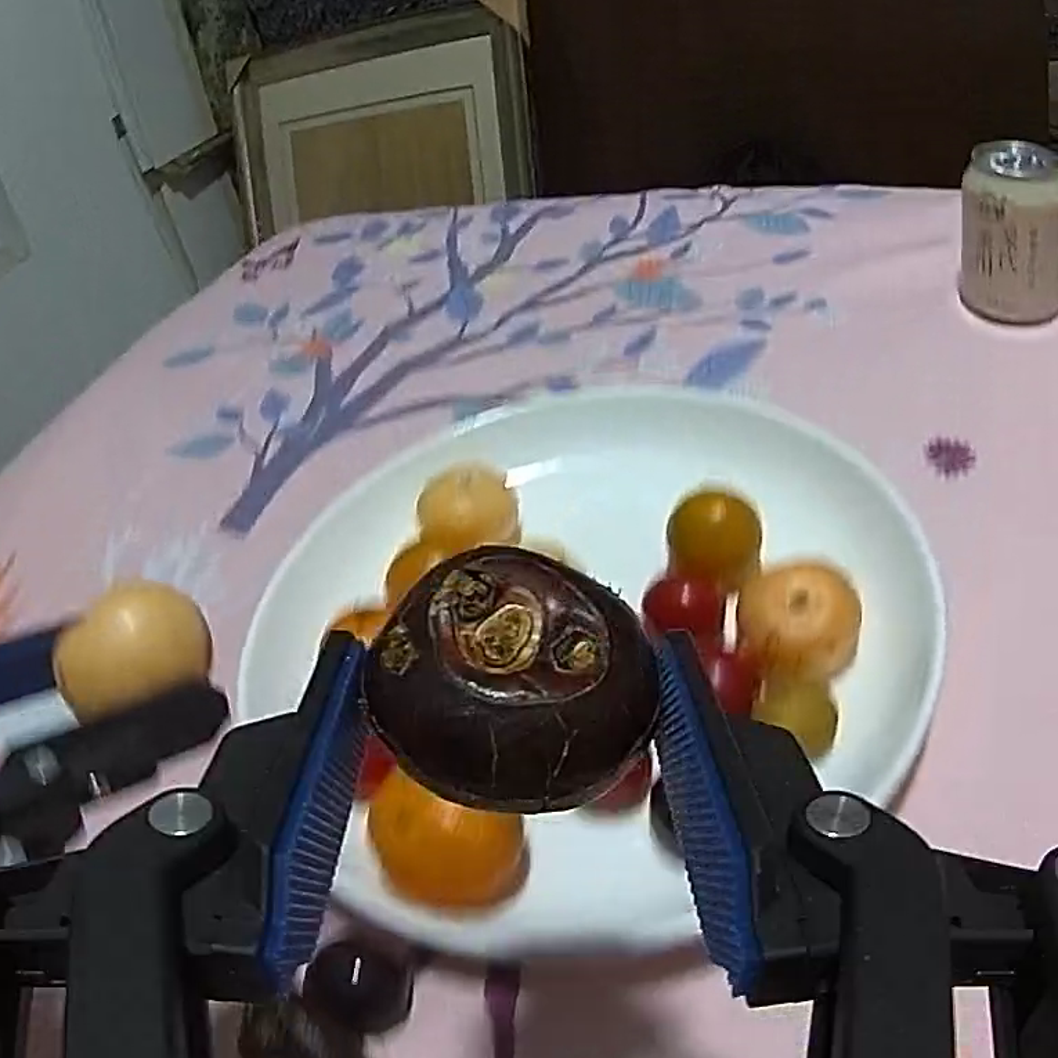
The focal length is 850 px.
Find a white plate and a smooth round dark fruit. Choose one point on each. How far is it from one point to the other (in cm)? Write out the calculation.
White plate: pixel (595, 466), depth ≈ 38.8 cm
Smooth round dark fruit: pixel (511, 692), depth ≈ 10.3 cm
Difference across the image ≈ 4.2 cm
Depth difference = 38.8 - 10.3 = 28.5 cm
Straight-line distance = √(difference across the image² + depth difference²) = √(4.2² + 28.5²) = 28.8 cm
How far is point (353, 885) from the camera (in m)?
0.227
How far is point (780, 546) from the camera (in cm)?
33.2
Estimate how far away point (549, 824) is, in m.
0.260
